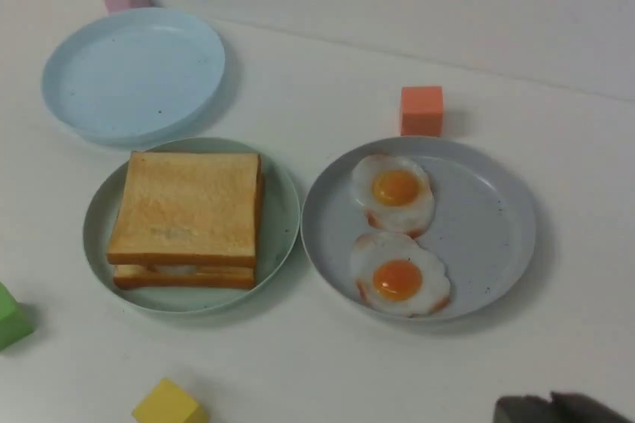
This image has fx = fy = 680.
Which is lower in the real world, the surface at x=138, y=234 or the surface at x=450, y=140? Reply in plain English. It's the surface at x=450, y=140.
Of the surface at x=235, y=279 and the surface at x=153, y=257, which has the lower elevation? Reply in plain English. It's the surface at x=235, y=279.
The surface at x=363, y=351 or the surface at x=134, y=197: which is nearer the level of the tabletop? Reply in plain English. It's the surface at x=363, y=351.
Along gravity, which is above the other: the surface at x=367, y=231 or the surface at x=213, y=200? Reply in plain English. It's the surface at x=213, y=200.
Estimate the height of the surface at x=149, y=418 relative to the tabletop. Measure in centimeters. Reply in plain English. Its height is 3.5 cm.
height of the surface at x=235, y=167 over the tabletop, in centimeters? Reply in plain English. It's 3.8 cm up.
